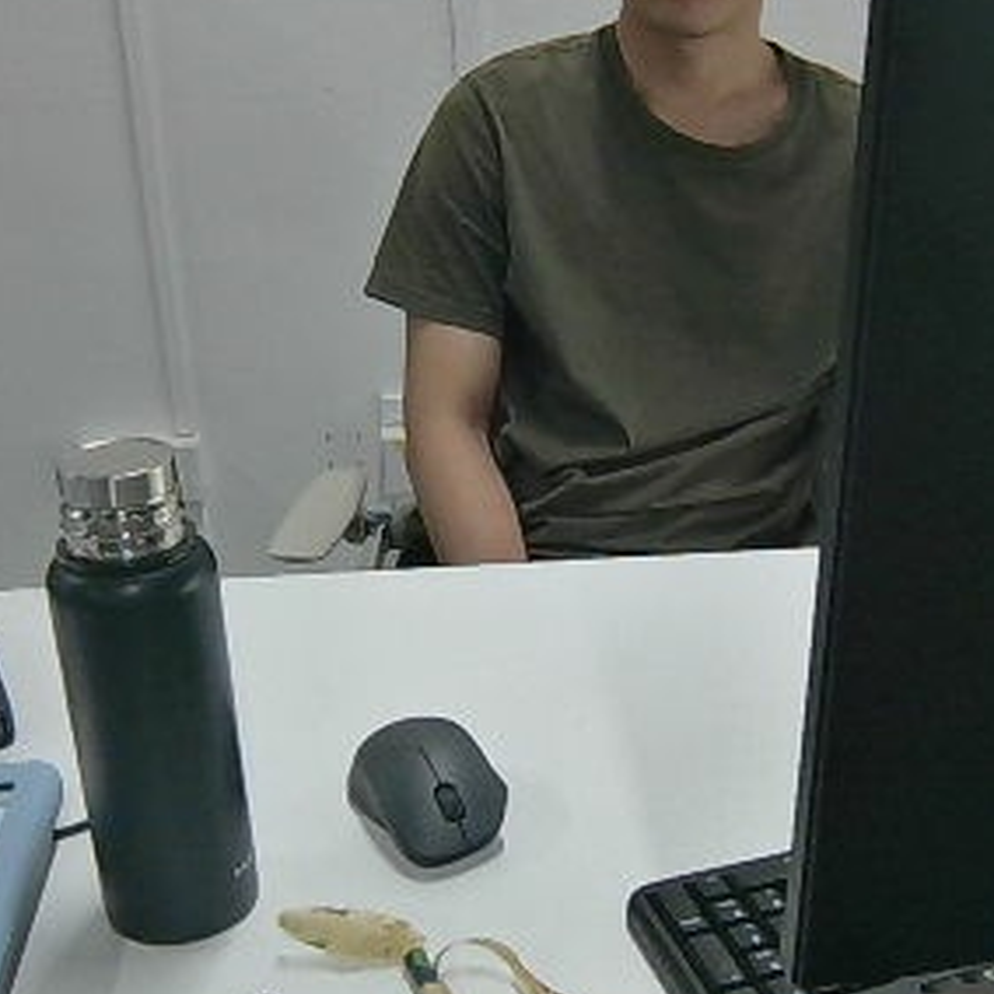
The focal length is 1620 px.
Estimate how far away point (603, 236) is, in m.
1.369
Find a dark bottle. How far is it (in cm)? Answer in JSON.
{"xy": [138, 572], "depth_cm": 66.7}
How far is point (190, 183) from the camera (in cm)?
216.3
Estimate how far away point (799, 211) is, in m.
1.369
